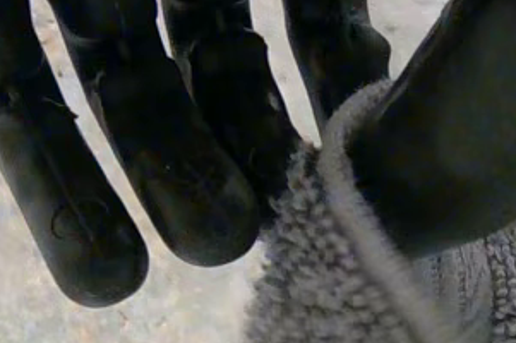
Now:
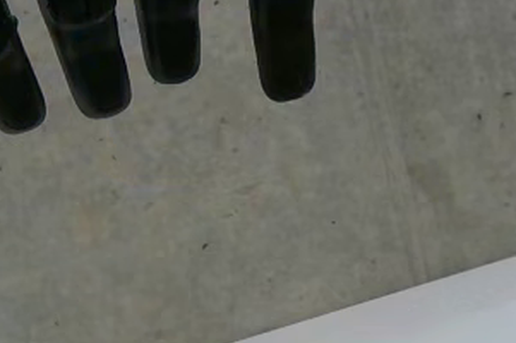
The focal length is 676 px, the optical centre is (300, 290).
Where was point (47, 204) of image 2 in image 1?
[48, 337]
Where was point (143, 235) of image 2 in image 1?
out of view
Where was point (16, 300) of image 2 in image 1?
out of view
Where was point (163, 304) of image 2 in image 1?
out of view
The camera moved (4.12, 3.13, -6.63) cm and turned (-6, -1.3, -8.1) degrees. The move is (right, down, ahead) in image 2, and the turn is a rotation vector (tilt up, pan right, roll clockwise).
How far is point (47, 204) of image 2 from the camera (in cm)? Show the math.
Match in image 1: (48, 337)
Lens distortion: small
With the camera's turn undone = (48, 337) rotated by (6, 1.3, 8.1) degrees = (66, 232)
Parallax in y = 232 - 204 = 28 px
Pixels from centre = 232 - 290 = -58 px
Depth = (focal length × move down - pixels from centre × move ahead) / parallax = (676 × 3.13 - (-58) × (-6.63)) / 28 = (2115.88 - 384.54) / 28 = 1731.34 / 28 = 61.8 cm
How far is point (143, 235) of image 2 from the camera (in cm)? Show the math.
Match in image 1: out of view, so can't triangulate
Estimated depth ≈ 64.7 cm
